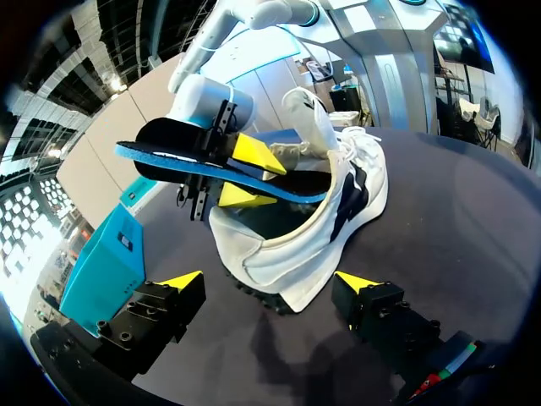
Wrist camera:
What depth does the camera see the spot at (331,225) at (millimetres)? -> About 145 millimetres
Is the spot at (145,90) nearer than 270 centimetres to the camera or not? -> Yes
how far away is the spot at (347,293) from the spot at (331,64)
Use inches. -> About 118.6 inches
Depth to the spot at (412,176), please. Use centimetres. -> About 21.5 centimetres
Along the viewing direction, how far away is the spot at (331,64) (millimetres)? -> About 1935 millimetres
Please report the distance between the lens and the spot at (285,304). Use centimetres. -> About 16.1 centimetres
